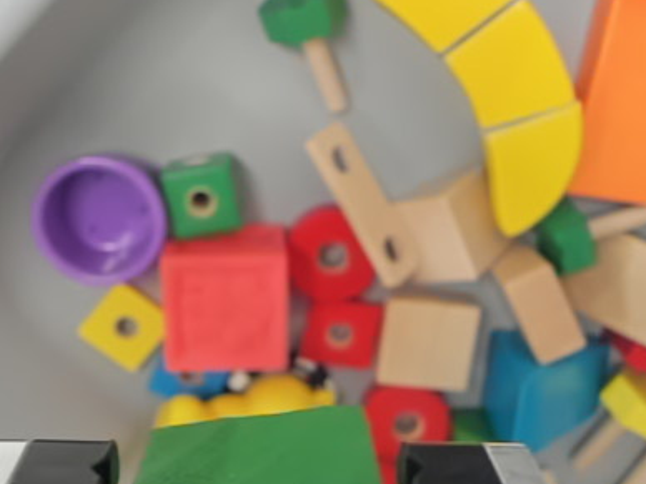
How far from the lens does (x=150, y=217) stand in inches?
15.61

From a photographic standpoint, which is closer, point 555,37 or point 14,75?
point 14,75

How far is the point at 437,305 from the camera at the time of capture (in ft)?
1.346

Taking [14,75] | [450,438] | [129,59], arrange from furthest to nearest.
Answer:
[450,438] → [129,59] → [14,75]

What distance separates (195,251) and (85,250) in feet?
0.216

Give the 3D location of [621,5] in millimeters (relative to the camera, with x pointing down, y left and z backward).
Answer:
(-103, -129, -373)

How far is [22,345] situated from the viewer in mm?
409

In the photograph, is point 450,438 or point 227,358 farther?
point 450,438

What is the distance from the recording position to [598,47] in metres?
0.382

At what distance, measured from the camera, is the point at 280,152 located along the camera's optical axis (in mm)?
403

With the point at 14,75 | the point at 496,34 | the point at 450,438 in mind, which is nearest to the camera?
the point at 14,75

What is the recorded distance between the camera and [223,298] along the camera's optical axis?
369 millimetres

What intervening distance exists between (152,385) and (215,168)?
0.396ft

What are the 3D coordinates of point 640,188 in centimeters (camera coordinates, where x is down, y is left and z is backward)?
(-2.5, -14.6, -39.6)

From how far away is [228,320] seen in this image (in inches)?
14.63

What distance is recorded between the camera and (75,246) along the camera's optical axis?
39.5 cm

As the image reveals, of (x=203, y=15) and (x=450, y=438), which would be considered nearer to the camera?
(x=203, y=15)

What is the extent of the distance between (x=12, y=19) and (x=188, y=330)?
0.156 metres

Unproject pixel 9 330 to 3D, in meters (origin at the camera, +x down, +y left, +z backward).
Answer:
(0.043, 0.152, -0.405)

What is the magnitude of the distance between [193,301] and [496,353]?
15.7cm

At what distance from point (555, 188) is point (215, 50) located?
16.7 centimetres

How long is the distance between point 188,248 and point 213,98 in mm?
74

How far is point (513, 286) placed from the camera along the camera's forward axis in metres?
0.385
